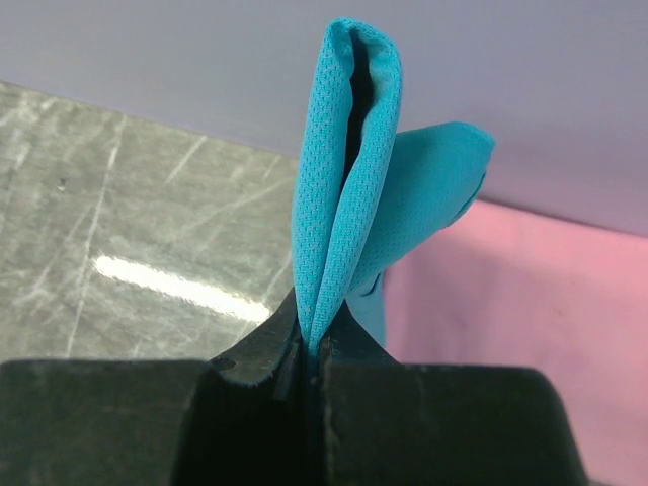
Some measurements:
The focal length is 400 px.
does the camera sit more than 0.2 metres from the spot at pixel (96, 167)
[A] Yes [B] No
A
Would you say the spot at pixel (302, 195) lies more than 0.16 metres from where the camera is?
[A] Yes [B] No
B
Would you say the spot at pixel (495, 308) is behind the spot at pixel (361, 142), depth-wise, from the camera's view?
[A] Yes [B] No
A
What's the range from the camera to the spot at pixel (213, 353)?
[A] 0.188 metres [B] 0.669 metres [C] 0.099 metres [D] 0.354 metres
D
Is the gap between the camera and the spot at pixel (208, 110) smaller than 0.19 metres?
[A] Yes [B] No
B
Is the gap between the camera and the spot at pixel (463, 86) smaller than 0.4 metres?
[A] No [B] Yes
B
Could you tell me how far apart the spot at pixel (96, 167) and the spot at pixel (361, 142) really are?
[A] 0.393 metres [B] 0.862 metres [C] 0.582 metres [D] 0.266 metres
A
